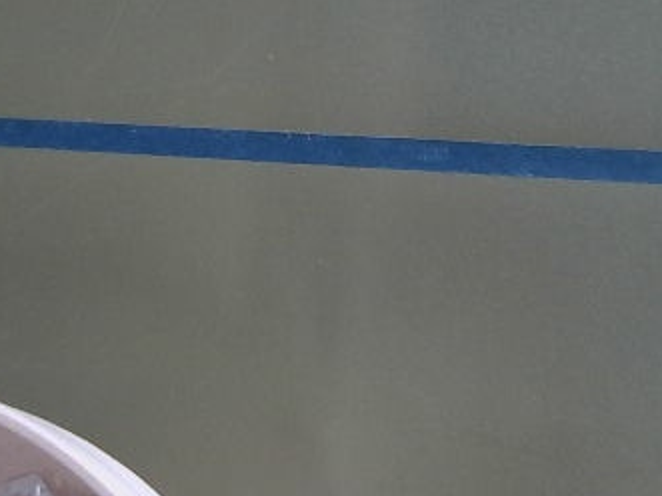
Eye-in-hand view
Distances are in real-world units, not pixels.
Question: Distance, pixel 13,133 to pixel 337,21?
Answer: Approximately 0.117 m

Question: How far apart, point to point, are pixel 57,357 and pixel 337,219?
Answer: Approximately 0.104 m

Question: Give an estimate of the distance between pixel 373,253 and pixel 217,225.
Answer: Approximately 0.053 m

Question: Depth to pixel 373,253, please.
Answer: Approximately 0.294 m

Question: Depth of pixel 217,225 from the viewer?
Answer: Approximately 0.305 m

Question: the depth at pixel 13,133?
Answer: Approximately 0.323 m

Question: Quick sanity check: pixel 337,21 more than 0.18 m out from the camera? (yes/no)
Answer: Yes

